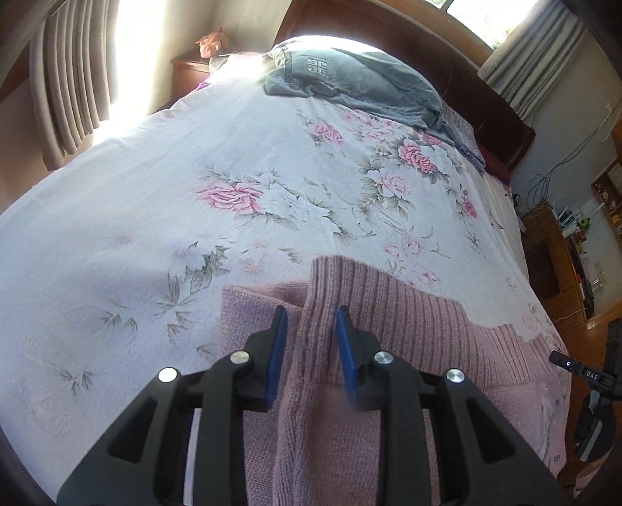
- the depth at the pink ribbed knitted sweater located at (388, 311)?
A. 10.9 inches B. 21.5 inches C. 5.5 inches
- C. 5.5 inches
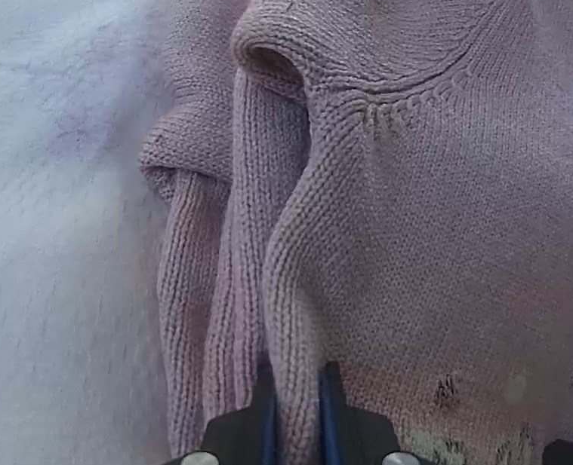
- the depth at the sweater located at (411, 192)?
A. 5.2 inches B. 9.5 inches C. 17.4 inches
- A. 5.2 inches
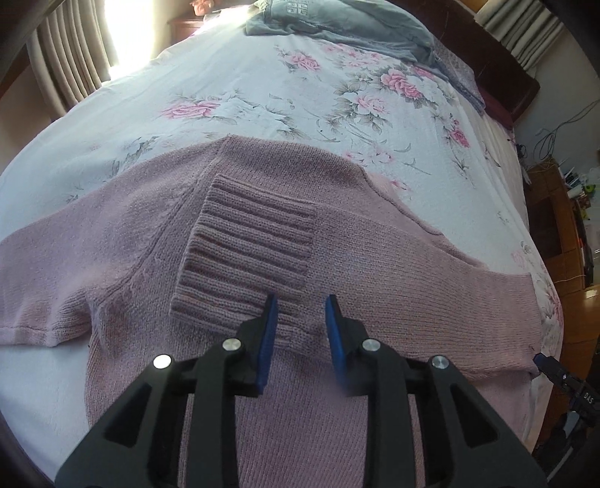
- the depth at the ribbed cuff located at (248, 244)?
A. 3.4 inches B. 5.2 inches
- B. 5.2 inches
